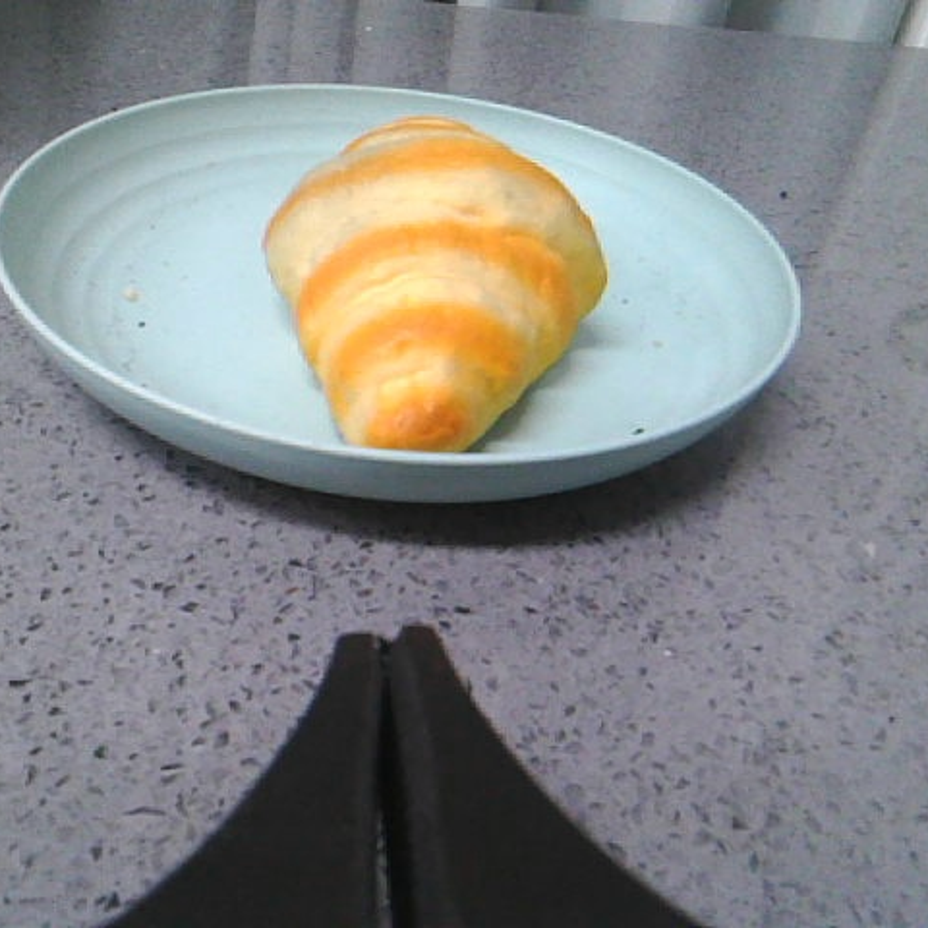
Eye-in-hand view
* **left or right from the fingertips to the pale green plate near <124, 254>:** Left
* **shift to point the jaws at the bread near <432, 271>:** 0.8 cm to the right / 3.4 cm up
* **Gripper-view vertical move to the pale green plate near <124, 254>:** Up
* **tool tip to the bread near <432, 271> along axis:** 10.7 cm
